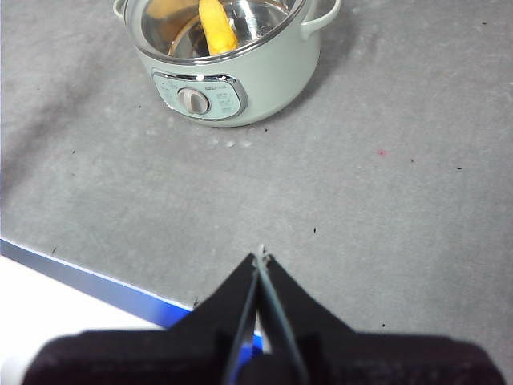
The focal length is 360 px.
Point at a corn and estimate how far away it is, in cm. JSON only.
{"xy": [216, 26], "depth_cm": 48.9}
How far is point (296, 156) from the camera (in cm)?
48.0
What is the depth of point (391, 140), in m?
0.462
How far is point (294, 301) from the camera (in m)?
0.093
